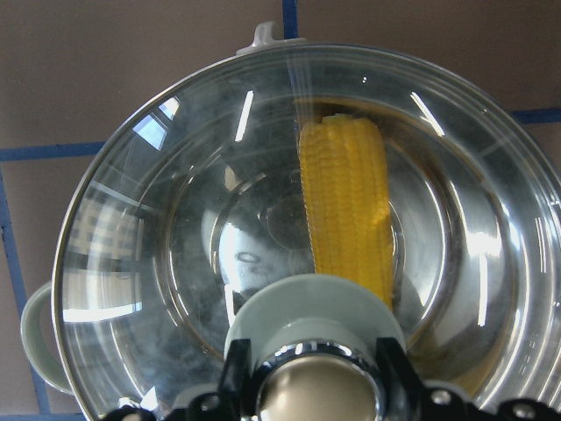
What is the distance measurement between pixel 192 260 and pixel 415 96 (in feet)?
0.597

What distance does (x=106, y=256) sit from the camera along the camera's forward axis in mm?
207

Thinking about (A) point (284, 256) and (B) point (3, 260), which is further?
(B) point (3, 260)

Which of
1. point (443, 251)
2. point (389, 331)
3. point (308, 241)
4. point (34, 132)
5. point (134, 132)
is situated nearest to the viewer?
point (389, 331)

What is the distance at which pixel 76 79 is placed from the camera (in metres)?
0.303

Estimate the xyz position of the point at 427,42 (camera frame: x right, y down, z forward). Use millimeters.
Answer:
(102, -120, 293)

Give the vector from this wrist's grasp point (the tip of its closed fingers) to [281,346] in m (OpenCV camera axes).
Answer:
(-0.012, -0.012, -0.019)

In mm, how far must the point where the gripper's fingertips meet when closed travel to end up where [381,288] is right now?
91

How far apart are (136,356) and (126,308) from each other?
28 millimetres

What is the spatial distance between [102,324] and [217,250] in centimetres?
9.3

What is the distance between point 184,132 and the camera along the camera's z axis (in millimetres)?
205

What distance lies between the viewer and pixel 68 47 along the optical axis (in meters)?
0.298

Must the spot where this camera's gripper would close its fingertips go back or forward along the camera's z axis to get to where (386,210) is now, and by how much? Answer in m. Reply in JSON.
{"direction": "forward", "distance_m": 0.074}

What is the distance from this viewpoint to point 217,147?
238 mm

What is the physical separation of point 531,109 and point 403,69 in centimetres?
18.8

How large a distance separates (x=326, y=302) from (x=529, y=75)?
0.830ft

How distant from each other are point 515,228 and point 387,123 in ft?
0.267

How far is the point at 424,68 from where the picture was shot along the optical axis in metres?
0.168

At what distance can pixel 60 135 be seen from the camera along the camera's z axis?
31.2cm

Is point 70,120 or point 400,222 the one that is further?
point 70,120

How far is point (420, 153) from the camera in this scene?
22.8 cm

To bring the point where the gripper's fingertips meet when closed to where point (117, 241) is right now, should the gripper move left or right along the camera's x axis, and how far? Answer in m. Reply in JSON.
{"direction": "left", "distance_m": 0.099}

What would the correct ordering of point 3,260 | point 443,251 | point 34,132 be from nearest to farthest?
1. point 443,251
2. point 34,132
3. point 3,260

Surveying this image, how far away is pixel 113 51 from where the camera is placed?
298mm

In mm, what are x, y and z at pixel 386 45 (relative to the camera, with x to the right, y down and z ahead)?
(73, -118, 293)

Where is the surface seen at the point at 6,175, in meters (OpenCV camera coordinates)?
(-0.221, -0.025, 0.319)

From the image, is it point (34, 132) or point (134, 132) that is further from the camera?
point (34, 132)
